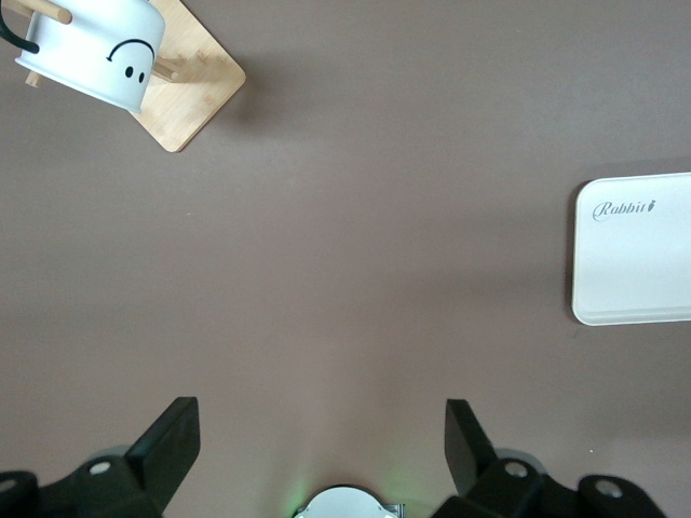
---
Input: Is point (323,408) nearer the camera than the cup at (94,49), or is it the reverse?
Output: the cup at (94,49)
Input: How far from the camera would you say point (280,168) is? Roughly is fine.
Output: 62 centimeters
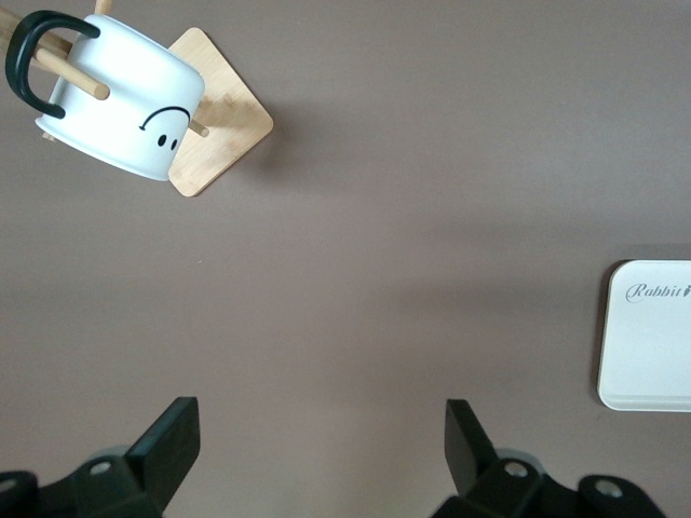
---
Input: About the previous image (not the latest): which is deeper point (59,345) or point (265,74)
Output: point (59,345)
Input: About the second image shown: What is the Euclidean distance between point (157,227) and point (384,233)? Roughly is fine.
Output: 32 centimeters
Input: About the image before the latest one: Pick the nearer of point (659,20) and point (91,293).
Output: point (659,20)
